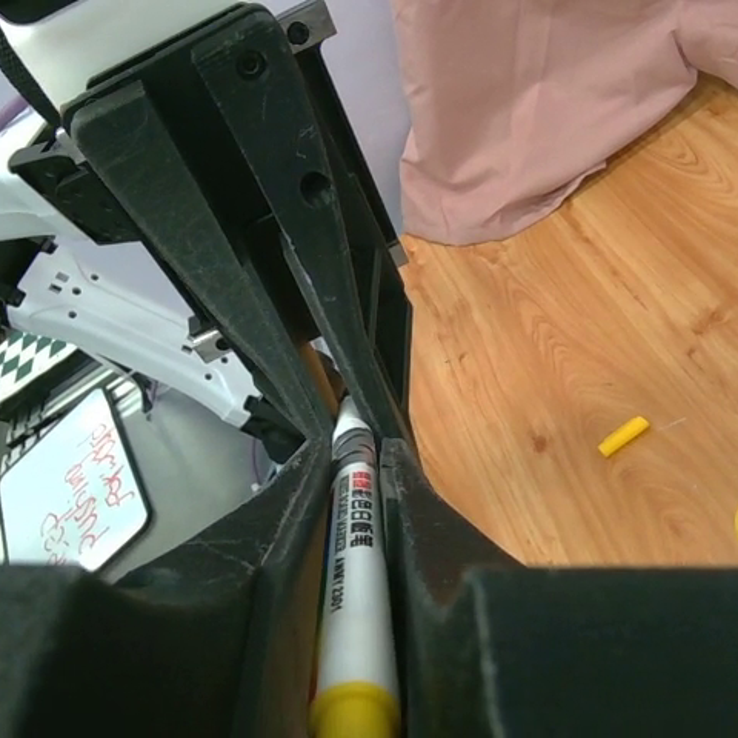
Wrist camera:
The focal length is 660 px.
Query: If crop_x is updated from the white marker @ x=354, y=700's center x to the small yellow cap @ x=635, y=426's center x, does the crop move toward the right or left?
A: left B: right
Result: B: right
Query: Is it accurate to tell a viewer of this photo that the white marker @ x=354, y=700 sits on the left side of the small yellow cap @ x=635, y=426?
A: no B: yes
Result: B: yes
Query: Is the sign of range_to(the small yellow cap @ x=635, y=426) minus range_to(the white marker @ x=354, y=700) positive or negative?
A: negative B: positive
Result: B: positive
